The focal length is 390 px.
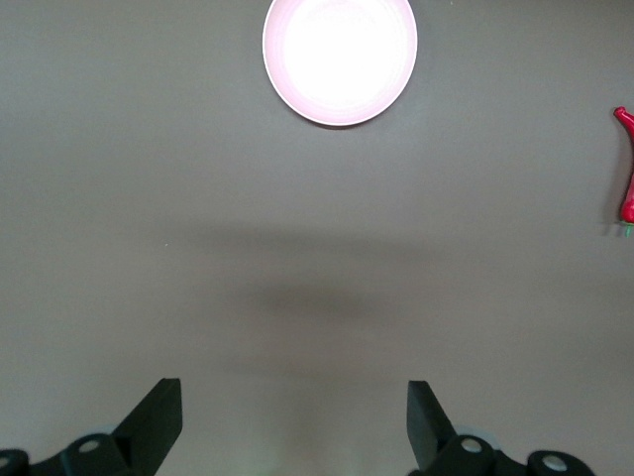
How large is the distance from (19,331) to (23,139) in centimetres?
30.1

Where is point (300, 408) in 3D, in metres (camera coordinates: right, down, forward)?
(-0.032, 0.268, 0.620)

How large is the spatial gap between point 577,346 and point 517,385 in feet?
0.35

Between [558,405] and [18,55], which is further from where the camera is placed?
[558,405]

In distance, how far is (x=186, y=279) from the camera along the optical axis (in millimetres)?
580

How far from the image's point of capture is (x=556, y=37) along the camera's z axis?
0.50 m

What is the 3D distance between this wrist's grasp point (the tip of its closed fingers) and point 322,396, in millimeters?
486

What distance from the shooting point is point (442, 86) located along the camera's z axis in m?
0.51

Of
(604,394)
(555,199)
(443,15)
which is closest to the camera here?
(443,15)

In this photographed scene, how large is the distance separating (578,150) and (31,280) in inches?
32.54

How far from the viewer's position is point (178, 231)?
564mm

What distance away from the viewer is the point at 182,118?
531mm

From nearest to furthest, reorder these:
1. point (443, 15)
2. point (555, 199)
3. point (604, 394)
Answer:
point (443, 15) < point (555, 199) < point (604, 394)

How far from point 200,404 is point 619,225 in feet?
2.27

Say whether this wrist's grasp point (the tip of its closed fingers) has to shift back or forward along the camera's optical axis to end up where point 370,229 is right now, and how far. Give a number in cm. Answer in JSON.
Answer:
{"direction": "forward", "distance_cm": 39.2}

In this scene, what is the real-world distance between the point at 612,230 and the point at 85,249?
0.78 metres

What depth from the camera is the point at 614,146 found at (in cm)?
52.4

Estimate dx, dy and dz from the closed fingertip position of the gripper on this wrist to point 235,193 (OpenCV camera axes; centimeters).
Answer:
(-11.1, -13.2, 38.6)

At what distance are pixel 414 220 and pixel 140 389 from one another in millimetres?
512

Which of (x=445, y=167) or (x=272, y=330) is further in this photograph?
(x=272, y=330)

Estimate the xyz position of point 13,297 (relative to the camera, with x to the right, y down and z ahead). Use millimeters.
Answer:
(-479, 85, 594)

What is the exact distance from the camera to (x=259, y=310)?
1.925ft

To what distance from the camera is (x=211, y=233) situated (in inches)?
22.19

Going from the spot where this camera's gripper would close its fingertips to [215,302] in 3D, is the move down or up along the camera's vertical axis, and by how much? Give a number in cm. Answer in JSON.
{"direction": "down", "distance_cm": 3.0}

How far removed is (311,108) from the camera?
20.24 inches

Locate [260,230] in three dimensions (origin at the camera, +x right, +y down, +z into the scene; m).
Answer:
(-0.088, -0.017, 0.561)

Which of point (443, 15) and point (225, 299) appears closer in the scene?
point (443, 15)
